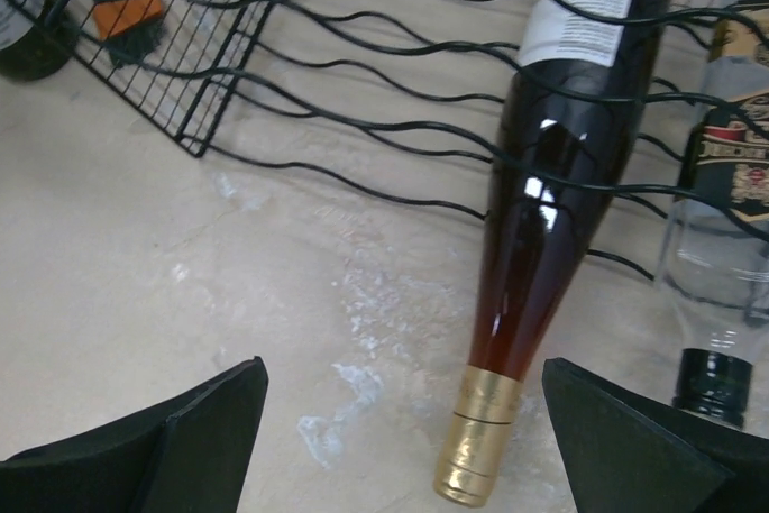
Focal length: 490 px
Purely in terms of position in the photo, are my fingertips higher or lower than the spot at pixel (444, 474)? higher
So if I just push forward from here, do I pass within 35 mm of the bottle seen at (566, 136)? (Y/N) N
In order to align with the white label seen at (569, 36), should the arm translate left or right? right
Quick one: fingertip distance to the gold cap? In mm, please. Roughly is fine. 102 mm
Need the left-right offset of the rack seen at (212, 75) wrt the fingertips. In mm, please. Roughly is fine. left: 135 mm
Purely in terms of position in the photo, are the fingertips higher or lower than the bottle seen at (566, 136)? lower
